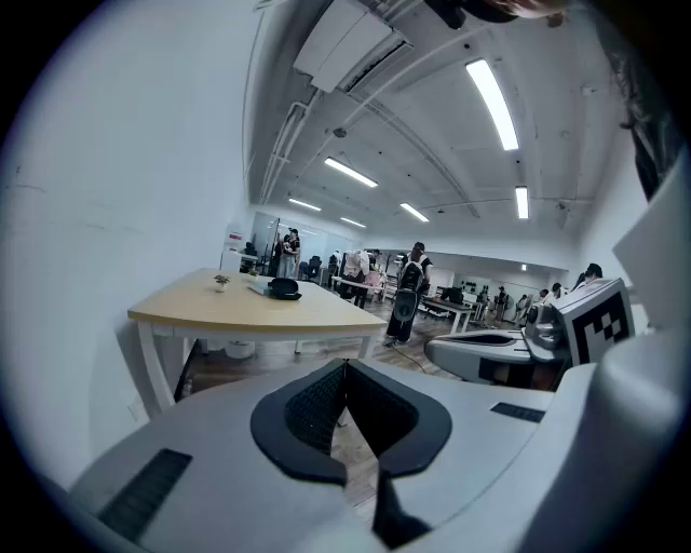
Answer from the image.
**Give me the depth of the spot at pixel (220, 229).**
175.3 cm

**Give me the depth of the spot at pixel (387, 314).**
404.5 cm

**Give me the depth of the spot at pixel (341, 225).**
573.5 cm

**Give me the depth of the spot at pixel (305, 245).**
570.1 cm

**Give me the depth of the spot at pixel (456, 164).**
257.0 cm

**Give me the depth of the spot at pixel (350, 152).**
327.7 cm

